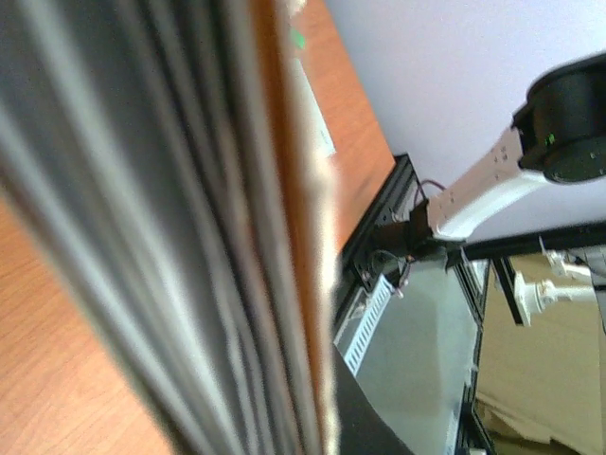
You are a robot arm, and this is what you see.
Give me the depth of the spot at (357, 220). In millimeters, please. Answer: 634 mm
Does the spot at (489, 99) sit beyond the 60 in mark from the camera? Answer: nope
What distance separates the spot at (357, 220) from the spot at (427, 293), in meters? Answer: 0.296 m
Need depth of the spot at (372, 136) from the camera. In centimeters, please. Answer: 75.4 cm
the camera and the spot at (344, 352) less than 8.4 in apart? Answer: nope
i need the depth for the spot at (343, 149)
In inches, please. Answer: 25.4 in
